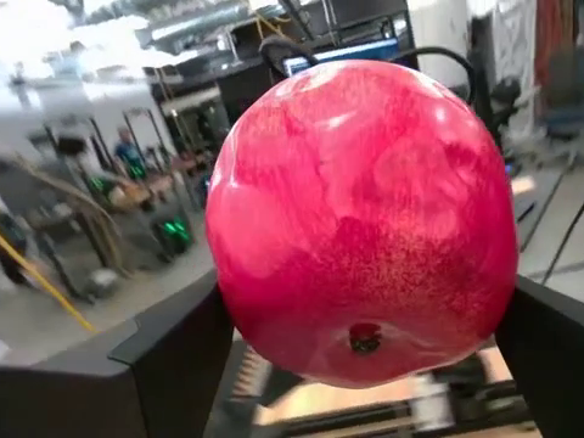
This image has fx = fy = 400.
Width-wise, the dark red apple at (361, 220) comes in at 2.5 inches.
